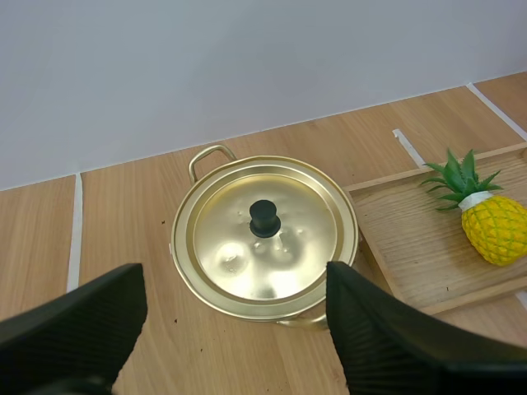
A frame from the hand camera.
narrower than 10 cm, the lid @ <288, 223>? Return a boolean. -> False
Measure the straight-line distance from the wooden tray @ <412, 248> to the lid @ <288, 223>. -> 15.2 cm
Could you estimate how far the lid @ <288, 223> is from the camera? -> 29.5 cm
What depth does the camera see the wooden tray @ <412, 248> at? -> 34.9 cm
